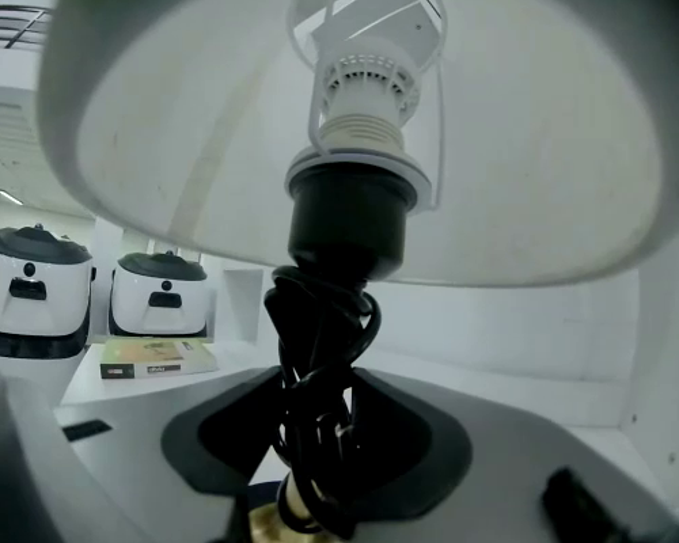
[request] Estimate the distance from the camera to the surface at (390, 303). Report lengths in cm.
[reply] 49.9
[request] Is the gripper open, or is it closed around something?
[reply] The gripper is closed around the stem wrapped in black cord.
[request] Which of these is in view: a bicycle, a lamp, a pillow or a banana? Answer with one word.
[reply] Lamp
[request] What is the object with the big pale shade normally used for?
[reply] It is normally used to light up a room or a desk.
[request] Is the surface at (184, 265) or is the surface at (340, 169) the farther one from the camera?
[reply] surface at (184, 265)
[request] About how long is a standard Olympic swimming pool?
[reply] A standard Olympic swimming pool is 50 metres long.
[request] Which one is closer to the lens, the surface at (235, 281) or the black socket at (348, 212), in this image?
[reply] black socket at (348, 212)
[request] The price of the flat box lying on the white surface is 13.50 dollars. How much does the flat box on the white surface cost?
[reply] The flat box costs 13.50 dollars.
